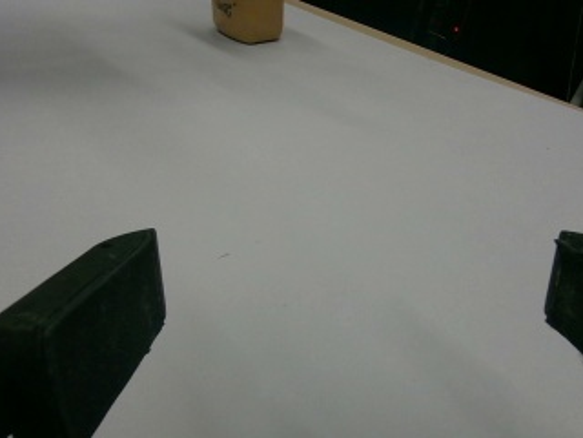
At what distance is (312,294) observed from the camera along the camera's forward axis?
18.4cm

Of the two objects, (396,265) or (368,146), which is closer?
(396,265)

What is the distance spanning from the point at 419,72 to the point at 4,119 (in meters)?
0.379

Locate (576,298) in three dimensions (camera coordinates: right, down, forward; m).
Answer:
(0.060, 0.017, 0.078)

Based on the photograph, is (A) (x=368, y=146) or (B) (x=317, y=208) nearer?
(B) (x=317, y=208)

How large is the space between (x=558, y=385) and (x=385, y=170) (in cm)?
16.1

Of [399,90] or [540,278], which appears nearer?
[540,278]

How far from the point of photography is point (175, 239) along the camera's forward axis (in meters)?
0.205

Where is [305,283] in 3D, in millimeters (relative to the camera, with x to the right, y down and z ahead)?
(7, 31, 189)

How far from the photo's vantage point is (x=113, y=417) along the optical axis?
139mm

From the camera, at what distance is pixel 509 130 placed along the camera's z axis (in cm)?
33.4

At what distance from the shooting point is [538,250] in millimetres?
217

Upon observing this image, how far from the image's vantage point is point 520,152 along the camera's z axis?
0.305 m

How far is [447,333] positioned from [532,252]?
87 mm

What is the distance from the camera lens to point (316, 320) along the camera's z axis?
17.3cm

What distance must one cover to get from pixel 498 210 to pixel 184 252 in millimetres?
191

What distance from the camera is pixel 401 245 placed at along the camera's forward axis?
21.4 cm

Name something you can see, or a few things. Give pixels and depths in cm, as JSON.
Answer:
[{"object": "block", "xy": [248, 19], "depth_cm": 42.5}]
